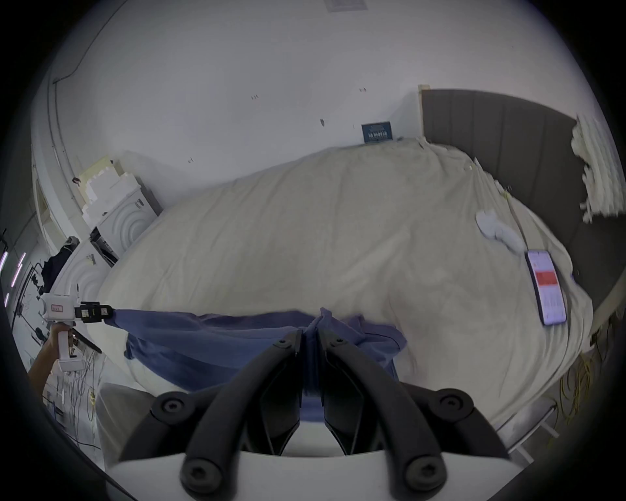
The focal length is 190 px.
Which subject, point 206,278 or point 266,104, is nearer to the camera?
point 206,278

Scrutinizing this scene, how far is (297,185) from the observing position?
0.669 meters

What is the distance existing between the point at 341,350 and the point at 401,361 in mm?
190

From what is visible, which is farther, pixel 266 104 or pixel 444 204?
pixel 266 104

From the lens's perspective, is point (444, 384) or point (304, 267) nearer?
point (444, 384)

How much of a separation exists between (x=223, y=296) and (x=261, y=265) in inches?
4.39

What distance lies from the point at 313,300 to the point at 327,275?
0.056 m

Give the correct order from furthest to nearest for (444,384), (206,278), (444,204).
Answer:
(206,278) → (444,204) → (444,384)

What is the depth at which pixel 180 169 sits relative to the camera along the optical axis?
1.129 m

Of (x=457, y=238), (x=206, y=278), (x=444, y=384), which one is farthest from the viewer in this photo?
(x=206, y=278)

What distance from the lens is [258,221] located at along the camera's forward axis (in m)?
0.550

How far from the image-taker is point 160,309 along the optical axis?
1.260 ft

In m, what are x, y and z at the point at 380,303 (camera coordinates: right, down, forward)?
(0.104, 0.082, 0.270)

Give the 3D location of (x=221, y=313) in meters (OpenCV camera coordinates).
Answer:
(-0.189, 0.128, 0.337)

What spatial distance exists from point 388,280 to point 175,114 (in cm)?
158.2

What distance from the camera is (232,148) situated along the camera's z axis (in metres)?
1.036

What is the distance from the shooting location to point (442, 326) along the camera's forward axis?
0.691ft

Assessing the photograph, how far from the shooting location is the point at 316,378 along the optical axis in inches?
3.46

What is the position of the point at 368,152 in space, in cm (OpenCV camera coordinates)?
(26.1, -47.1, 77.9)

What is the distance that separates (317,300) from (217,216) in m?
0.593

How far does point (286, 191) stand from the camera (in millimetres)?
652

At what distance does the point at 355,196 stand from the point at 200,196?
1.089m

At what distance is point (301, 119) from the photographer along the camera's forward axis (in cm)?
91.2
